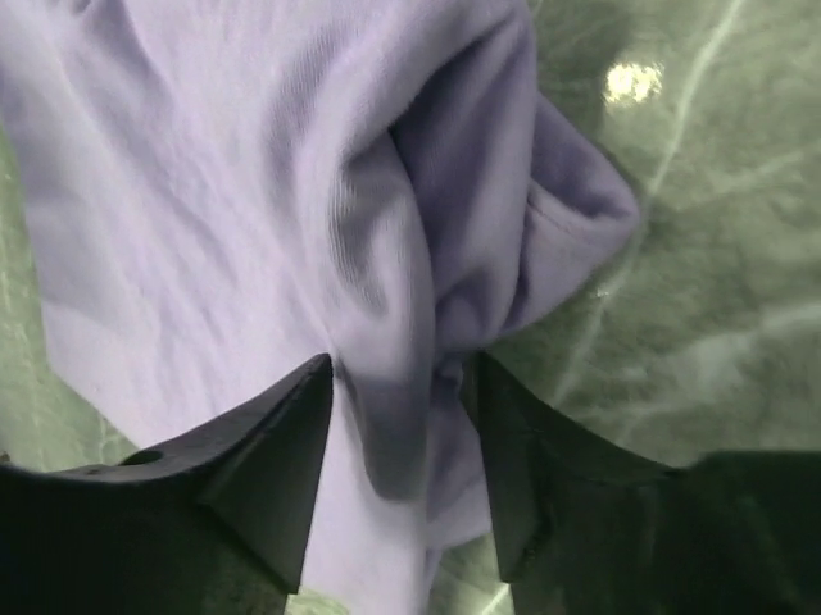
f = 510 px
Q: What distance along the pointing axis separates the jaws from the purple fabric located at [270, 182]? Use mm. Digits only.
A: 27
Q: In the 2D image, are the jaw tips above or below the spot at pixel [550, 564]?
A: above
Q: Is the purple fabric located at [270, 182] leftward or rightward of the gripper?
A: left
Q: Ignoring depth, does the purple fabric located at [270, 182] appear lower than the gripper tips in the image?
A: no
